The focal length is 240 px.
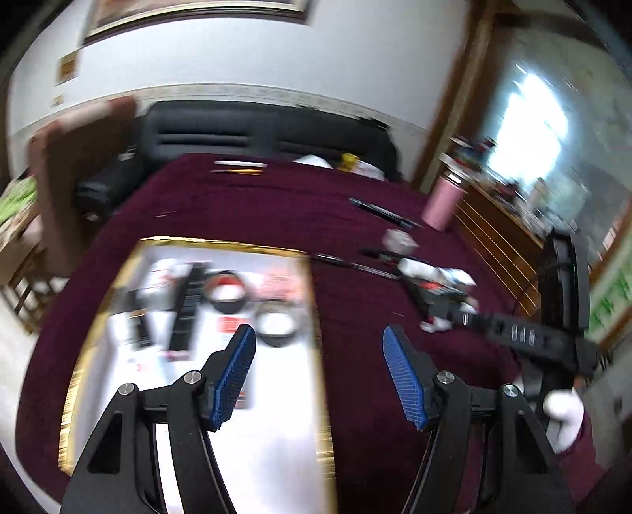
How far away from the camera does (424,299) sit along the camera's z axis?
0.339 m

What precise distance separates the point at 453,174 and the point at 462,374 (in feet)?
1.597

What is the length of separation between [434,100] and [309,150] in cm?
116.5

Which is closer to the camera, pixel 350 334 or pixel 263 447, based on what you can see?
pixel 263 447

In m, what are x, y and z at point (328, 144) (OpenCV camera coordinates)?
(0.071, -0.792, 1.422)

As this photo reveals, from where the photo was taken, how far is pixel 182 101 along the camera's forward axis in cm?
111.5

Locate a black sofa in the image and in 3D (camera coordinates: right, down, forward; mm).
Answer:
[253,131], at (-385, -821, 1257)

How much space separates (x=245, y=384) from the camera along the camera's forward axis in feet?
0.696

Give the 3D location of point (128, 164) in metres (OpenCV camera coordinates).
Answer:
(-1.077, -0.590, 0.976)

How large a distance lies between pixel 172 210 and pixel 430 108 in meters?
2.003

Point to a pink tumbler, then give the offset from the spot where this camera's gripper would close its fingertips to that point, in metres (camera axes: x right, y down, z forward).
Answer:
[444,202], offset (0.336, -0.208, 0.430)

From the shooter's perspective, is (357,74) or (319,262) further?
(357,74)

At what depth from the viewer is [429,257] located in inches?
19.03

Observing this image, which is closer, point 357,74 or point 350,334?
point 350,334

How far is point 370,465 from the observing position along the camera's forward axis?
17.3 cm

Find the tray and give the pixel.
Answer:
(312,317)

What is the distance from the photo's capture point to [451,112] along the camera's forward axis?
4.078 feet

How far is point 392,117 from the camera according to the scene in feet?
5.060

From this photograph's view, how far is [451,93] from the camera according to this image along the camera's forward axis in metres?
1.169

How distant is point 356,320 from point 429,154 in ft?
5.544
